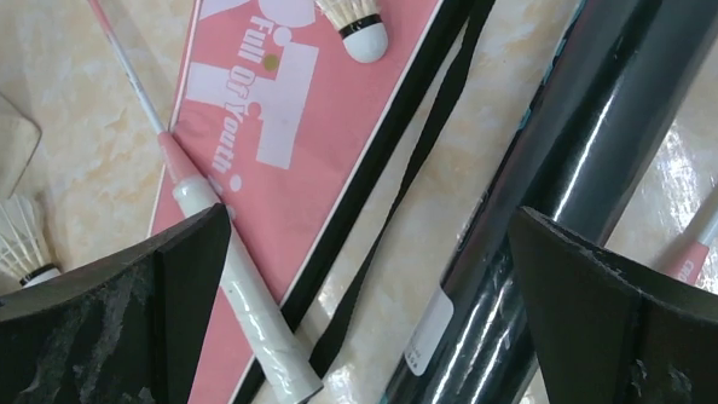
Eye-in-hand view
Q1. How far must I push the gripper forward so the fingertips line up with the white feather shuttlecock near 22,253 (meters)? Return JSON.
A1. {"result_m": 0.103}

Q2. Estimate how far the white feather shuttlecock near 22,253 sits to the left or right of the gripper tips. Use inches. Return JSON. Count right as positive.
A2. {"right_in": -11.3}

